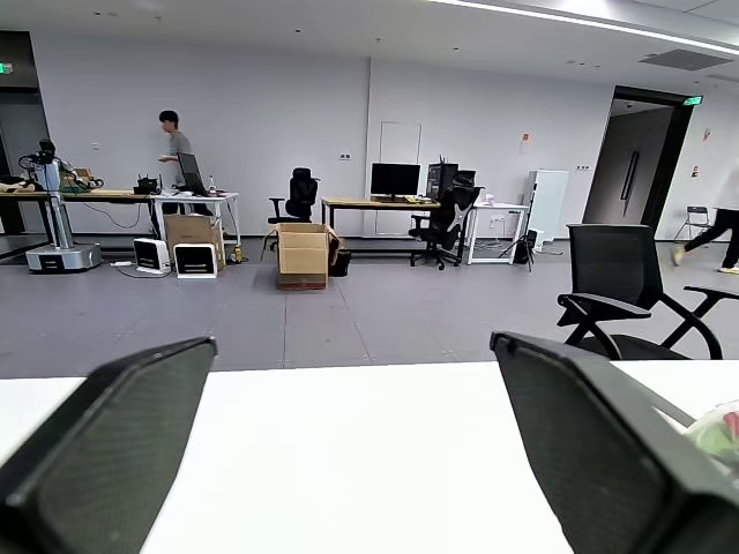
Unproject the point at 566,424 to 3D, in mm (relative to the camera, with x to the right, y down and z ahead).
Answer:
(38, 23, 67)

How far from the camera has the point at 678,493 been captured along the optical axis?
0.043 metres

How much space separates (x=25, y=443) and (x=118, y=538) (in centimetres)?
2.5

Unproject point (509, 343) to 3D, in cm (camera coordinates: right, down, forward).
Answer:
(3.7, 1.0, 9.1)

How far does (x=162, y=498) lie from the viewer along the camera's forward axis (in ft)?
0.243

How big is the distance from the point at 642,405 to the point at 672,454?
0.011 m

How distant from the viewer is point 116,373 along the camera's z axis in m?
0.062

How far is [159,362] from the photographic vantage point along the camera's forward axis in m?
0.071

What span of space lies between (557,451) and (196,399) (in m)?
0.084

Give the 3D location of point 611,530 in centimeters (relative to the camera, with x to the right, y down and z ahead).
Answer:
(3.9, 3.6, 5.5)

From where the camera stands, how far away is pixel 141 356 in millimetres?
69

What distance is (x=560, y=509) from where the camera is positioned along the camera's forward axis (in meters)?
0.068

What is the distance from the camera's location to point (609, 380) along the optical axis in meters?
0.063

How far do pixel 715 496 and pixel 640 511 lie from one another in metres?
0.011

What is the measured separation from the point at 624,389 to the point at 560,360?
0.040 ft

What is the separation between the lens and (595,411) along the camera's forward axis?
6.0 centimetres

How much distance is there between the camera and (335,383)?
400 mm
